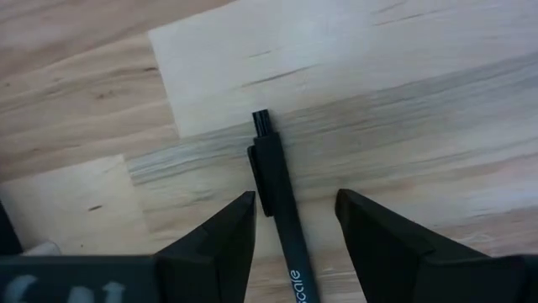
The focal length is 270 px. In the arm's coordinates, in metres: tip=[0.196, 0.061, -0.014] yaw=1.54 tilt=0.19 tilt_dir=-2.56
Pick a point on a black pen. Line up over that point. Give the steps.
Black pen: pixel (266, 152)
Spot straight below the gripper: (296, 202)
Offset right in the image ≈ -0.013 m
Offset up in the image ≈ 0.020 m
Image right, in the arm's axes = (cos(yaw), sin(yaw)) = (cos(1.54), sin(1.54)) = (0.031, 1.000)
Image up, in the arm's axes = (-sin(yaw), cos(yaw)) = (-1.000, 0.031)
Move = offset right × image right + offset up × image up = -0.013 × (0.031, 1.000) + 0.020 × (-1.000, 0.031) = (-0.020, -0.012) m
Goal = tip + move = (0.196, 0.061) + (-0.020, -0.012) = (0.176, 0.049) m
Distance to move = √((-0.020)² + (-0.012)²) = 0.023 m
Lined up already (within 0.02 m)? 0.023 ≥ 0.02, so no
